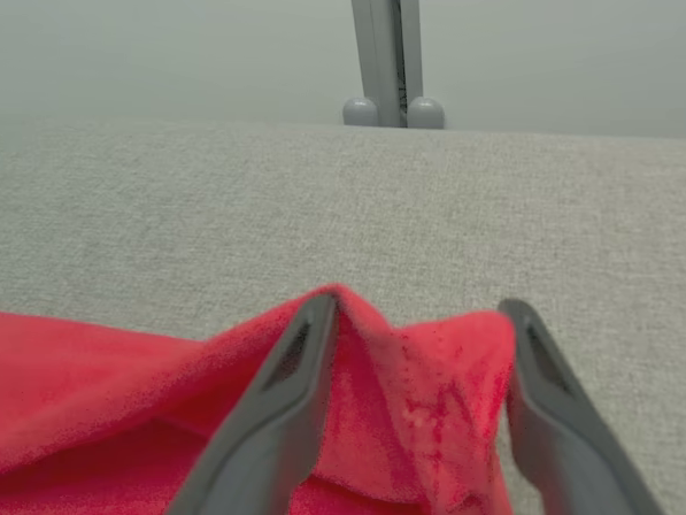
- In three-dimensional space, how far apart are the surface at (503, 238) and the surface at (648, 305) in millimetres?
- ~61 mm
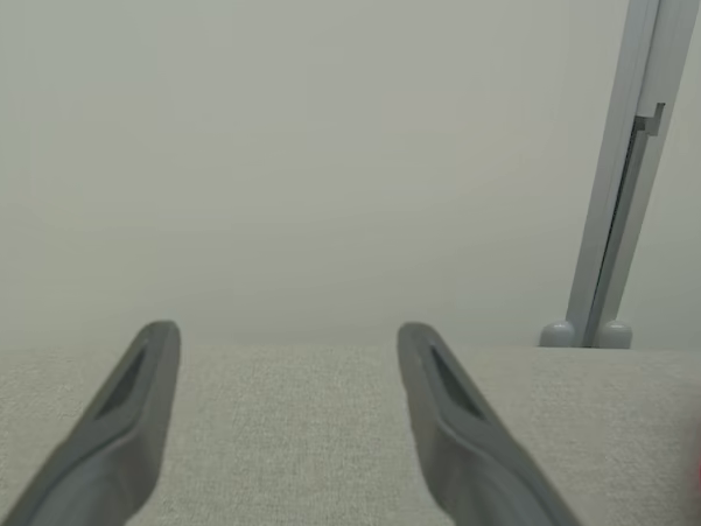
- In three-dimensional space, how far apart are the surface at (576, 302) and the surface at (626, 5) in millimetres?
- ~332 mm
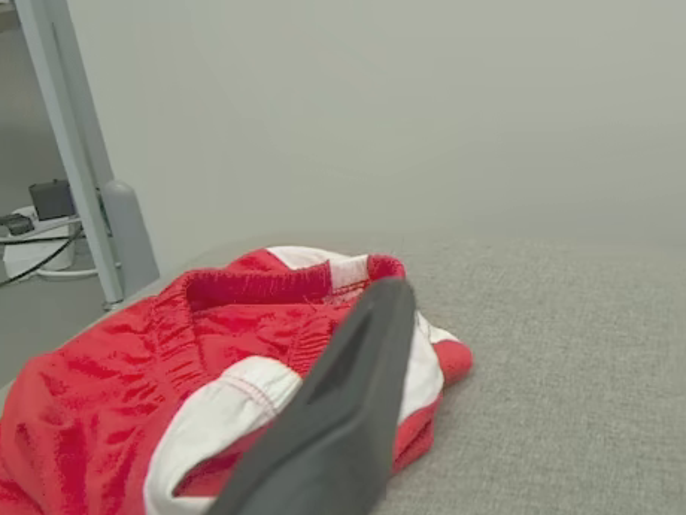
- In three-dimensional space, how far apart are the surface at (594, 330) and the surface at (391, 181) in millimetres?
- ~493 mm
